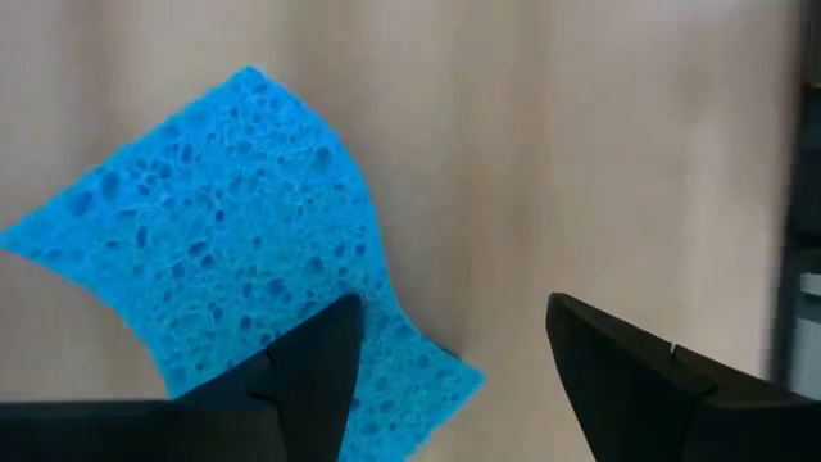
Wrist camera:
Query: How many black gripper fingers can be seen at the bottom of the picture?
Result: two
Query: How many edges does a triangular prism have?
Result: nine
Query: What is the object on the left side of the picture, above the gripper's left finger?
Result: a blue sponge
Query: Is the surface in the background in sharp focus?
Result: No, the background surface looks soft and blurry.
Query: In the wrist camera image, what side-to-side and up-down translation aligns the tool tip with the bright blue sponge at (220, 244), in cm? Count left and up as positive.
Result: 5.8, 1.8
